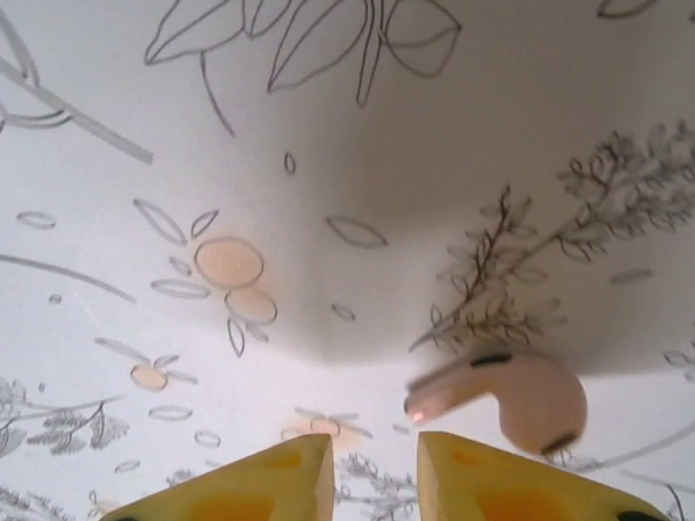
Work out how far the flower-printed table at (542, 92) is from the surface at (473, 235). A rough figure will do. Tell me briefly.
The 3D distance between the flower-printed table at (542, 92) and the surface at (473, 235) comes to 2 centimeters.
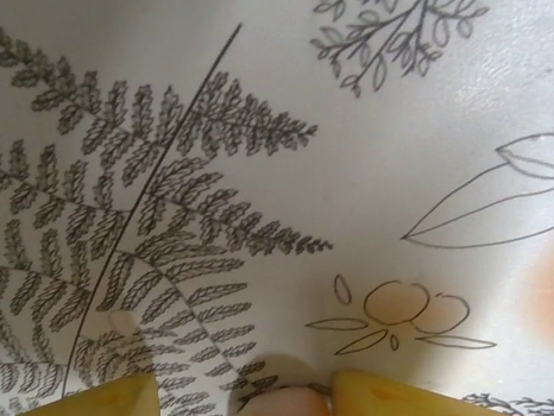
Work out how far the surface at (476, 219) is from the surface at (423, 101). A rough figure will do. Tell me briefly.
The 3D distance between the surface at (476, 219) and the surface at (423, 101) comes to 2 centimeters.
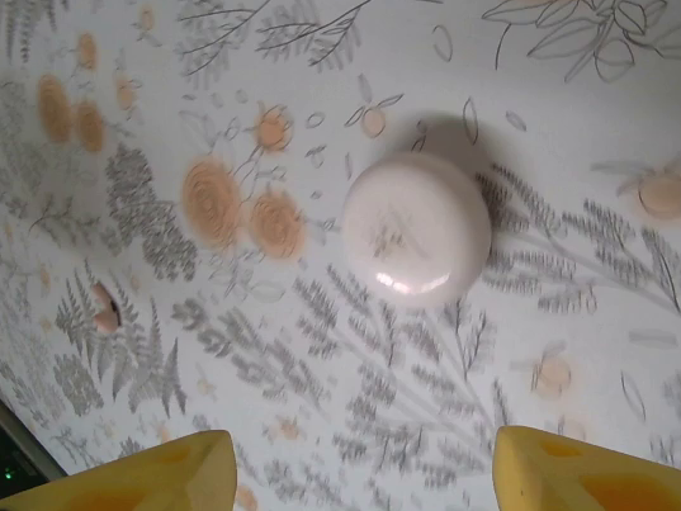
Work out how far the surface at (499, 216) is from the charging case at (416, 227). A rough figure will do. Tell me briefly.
The 3D distance between the surface at (499, 216) and the charging case at (416, 227) comes to 3 centimeters.
